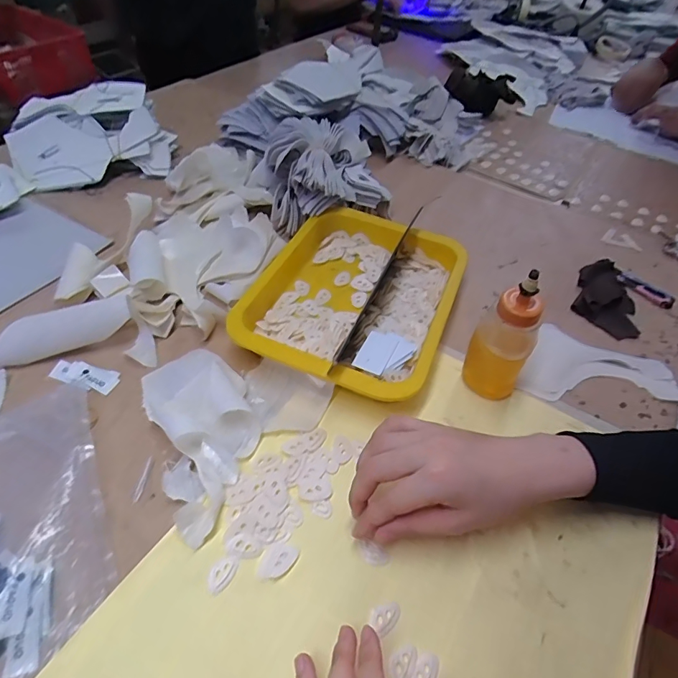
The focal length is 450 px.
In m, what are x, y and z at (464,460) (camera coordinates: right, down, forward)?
(0.086, 0.083, 0.308)

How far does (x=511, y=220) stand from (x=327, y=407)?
0.430m

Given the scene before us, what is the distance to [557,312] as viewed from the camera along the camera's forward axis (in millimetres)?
517

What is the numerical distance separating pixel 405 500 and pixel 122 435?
24.6 cm

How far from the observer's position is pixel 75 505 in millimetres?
321

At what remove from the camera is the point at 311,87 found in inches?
25.69

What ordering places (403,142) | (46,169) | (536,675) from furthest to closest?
1. (403,142)
2. (46,169)
3. (536,675)

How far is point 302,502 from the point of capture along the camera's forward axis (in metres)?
0.358

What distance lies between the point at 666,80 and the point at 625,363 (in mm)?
1023

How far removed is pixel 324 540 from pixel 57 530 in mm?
187

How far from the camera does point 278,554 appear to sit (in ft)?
1.080

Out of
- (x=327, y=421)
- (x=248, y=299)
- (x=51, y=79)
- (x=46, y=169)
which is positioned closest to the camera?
(x=327, y=421)

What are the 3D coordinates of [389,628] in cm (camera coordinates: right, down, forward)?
(3.4, 19.6, 30.4)

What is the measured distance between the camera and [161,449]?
37.7 cm

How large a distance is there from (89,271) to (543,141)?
86.4cm

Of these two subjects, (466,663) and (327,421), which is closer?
(466,663)

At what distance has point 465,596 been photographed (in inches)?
12.64

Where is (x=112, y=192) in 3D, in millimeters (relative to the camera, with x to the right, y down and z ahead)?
(-320, -207, 632)

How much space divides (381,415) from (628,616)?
0.227 meters

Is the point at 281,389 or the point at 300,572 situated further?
the point at 281,389

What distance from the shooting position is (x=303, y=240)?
53.1 cm

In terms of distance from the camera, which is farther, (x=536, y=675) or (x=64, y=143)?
(x=64, y=143)

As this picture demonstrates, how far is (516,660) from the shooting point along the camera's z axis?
0.298 m
